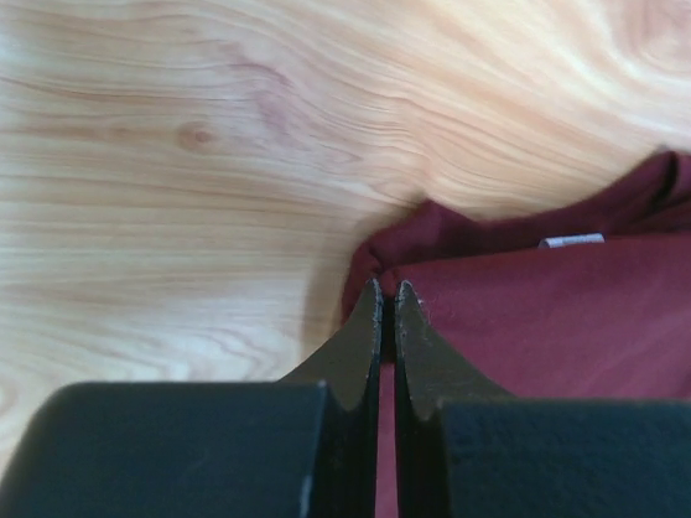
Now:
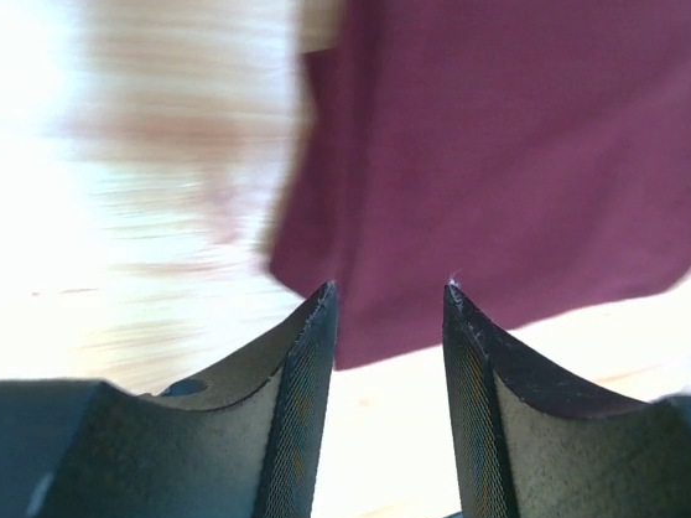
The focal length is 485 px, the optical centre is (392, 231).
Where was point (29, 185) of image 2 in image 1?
out of view
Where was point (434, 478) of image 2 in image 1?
out of view
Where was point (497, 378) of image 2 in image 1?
on the gripper
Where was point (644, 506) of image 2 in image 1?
on the gripper
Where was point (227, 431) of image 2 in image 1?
on the gripper
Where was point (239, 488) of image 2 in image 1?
on the gripper
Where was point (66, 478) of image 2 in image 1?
on the gripper
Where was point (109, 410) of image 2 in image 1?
on the gripper
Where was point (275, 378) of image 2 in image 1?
on the gripper
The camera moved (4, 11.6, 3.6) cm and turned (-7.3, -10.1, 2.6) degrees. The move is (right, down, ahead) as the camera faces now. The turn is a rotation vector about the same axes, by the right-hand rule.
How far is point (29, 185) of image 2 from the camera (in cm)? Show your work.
Same point in image 1: out of view, so can't triangulate
Estimated depth ~ 14.7 cm
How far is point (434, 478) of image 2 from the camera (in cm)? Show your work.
Same point in image 1: out of view, so can't triangulate
Estimated depth ~ 35.4 cm
